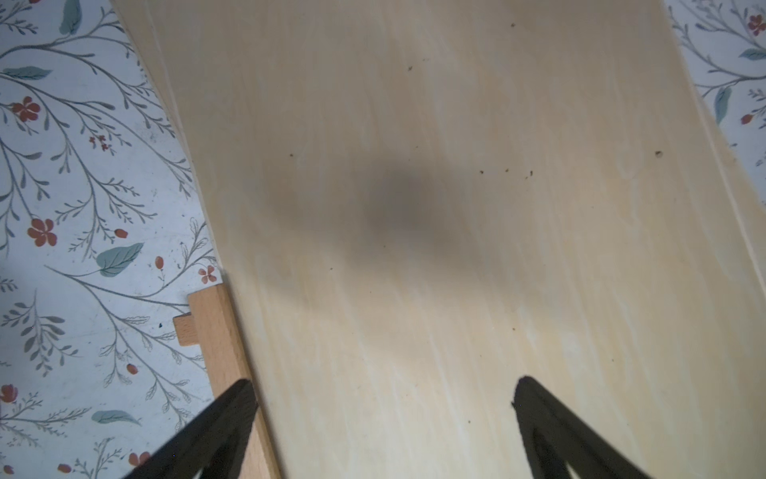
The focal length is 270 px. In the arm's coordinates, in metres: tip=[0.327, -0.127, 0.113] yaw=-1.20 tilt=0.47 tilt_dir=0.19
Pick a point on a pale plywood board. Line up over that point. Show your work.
Pale plywood board: at (496, 276)
Going straight down, the gripper lands at: (373, 334)
Gap right in the image ≈ 0.069 m
Gap up in the image ≈ 0.030 m
Image right, in the arm's axes = (cos(yaw), sin(yaw)) = (cos(-1.20), sin(-1.20)) = (0.362, -0.932)
Image up, in the arm's axes = (-sin(yaw), cos(yaw)) = (0.932, 0.362)
Move = gap right × image right + gap up × image up = 0.069 × (0.362, -0.932) + 0.030 × (0.932, 0.362) = (0.053, -0.053) m
New position = tip + move = (0.327, -0.127) + (0.053, -0.053) = (0.380, -0.180) m
Length of the move = √(0.053² + (-0.053)²) = 0.075 m
Already lined up (within 0.02 m)? 0.075 ≥ 0.02, so no
